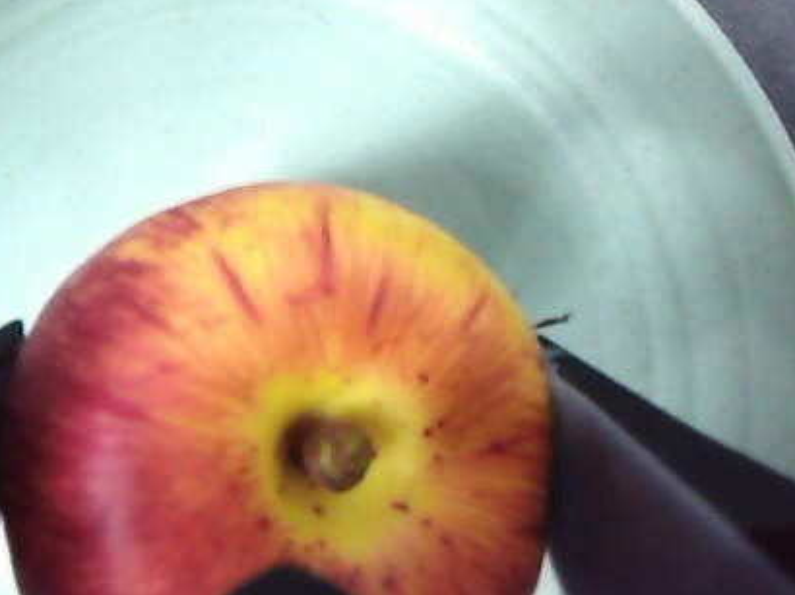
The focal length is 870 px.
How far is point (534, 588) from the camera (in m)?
0.103
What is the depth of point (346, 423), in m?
0.096
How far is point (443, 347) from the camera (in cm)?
10.2
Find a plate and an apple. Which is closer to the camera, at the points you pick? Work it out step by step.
Plate: at (148, 4), depth ~ 17.2 cm
Apple: at (286, 375), depth ~ 9.6 cm
Comparison: 9.6 < 17.2
Closer to the camera: apple
